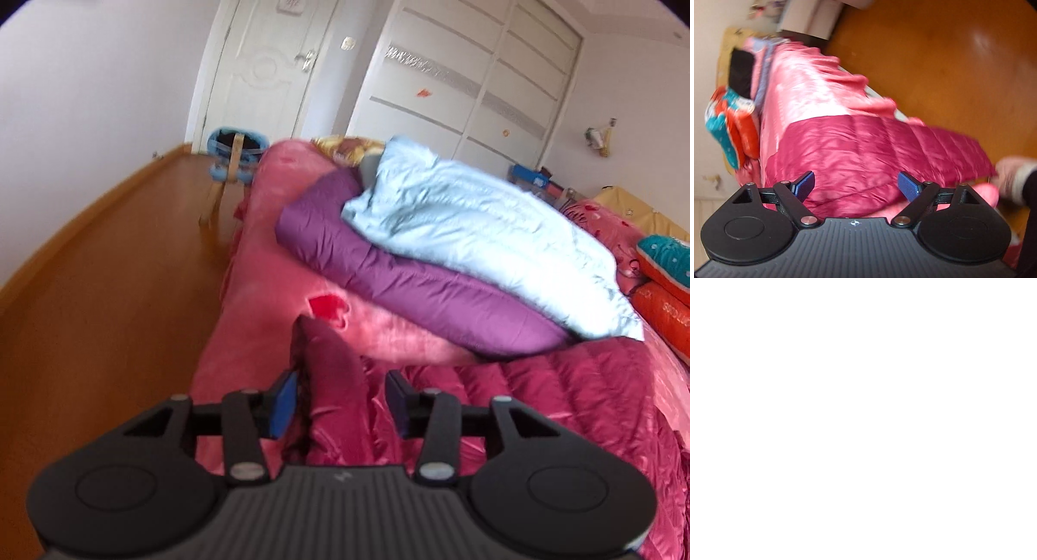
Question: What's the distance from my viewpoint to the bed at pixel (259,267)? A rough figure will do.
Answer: 0.32 metres

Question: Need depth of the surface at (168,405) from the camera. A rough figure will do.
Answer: 0.08 metres

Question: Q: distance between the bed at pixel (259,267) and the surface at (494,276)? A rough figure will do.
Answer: 0.23 metres

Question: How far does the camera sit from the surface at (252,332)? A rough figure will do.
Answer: 0.24 metres

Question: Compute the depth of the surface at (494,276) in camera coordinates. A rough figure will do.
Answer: 0.27 metres

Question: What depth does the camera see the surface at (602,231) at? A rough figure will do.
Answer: 1.12 metres

